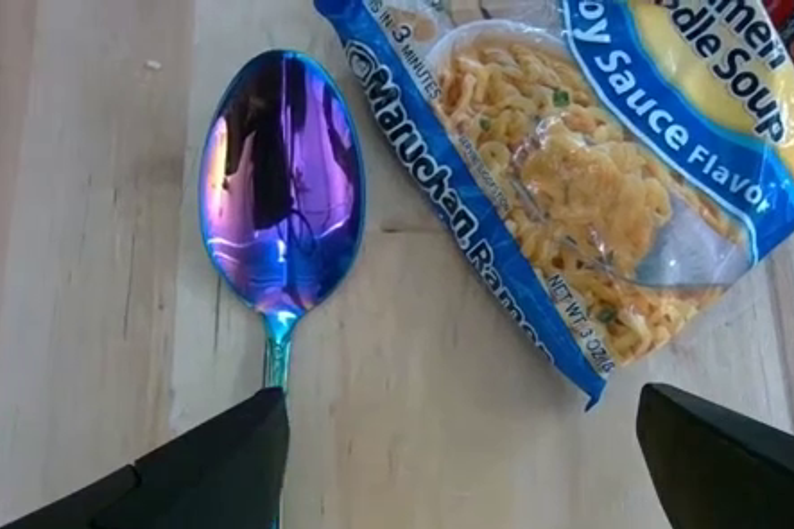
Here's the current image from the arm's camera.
Looking at a transparency of this image from the side where it reads correctly, is the ramen noodle packet at (640, 162) to the left or right?
Answer: right
A card covers exactly one half of the image, left or right. Which half must it be if the ramen noodle packet at (640, 162) is hidden?
Answer: right
